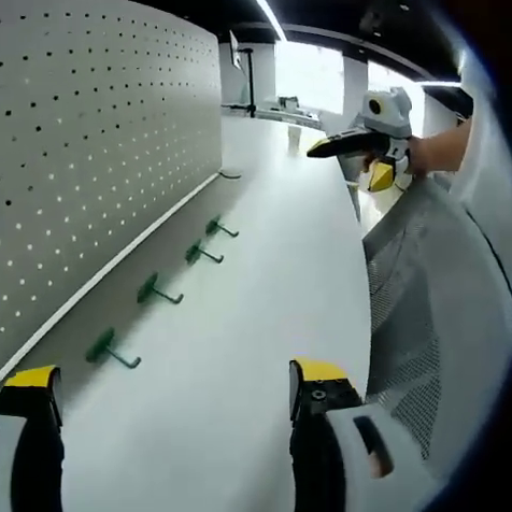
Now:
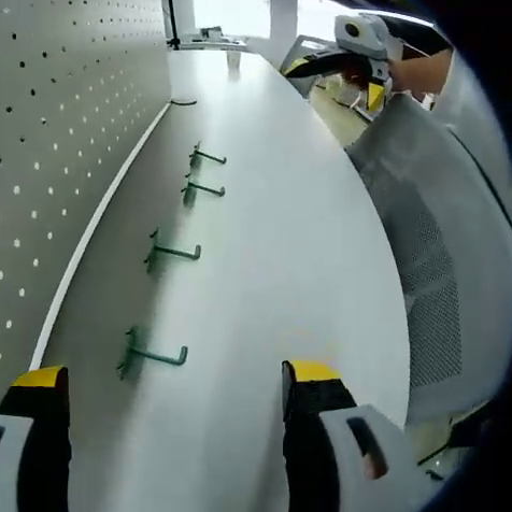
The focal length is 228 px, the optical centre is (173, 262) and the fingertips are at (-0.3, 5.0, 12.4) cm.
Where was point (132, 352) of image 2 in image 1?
[104, 347]
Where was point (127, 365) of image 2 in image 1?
[97, 354]
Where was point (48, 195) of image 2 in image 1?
[71, 240]
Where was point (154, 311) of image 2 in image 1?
[131, 327]
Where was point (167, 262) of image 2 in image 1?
[154, 299]
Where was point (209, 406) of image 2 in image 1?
[144, 402]
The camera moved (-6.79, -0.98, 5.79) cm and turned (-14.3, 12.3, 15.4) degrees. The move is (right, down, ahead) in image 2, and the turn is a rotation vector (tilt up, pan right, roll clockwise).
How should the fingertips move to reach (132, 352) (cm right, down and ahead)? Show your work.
Same point in image 1: (104, 347)
Lens distortion: small
With the camera's turn undone = (104, 347) rotated by (14.3, -12.3, -15.4) degrees = (72, 313)
Parallax in x = 72 - 132 = -60 px
Pixels from centre = 72 - 173 = -101 px
Depth = (focal length · move right - pixels from centre · move ahead) / parallax = (228 · (-6.79) - (-101) · 5.79) / (-60) = (-1548.12 - (-584.79)) / (-60) = -963.33 / (-60) = 16.1 cm
Right of the camera ≈ -3.2 cm
Down from the camera ≈ 6.8 cm
Offset = (right, down, depth) - fingertips = (-3.2, 6.8, 16.1) - (-0.3, 5.0, 12.4) = (-2.9, 1.8, 3.7) cm
Would closing now pinch that exact spot? no
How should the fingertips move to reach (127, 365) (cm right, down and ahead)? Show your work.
Same point in image 1: (97, 354)
Lens distortion: large, but it has little effect on this depth
With the camera's turn undone = (97, 354) rotated by (14.3, -12.3, -15.4) degrees = (68, 321)
Parallax in x = 68 - 127 = -59 px
Pixels from centre = 68 - 173 = -105 px
Depth = (focal length · move right - pixels from centre · move ahead) / parallax = (228 · (-6.79) - (-105) · 5.79) / (-59) = (-1548.12 - (-607.95)) / (-59) = -940.17 / (-59) = 15.9 cm
Right of the camera ≈ -3.6 cm
Down from the camera ≈ 7.9 cm
Offset = (right, down, depth) - fingertips = (-3.6, 7.9, 15.9) - (-0.3, 5.0, 12.4) = (-3.3, 2.9, 3.5) cm
Would closing now pinch that exact spot? no
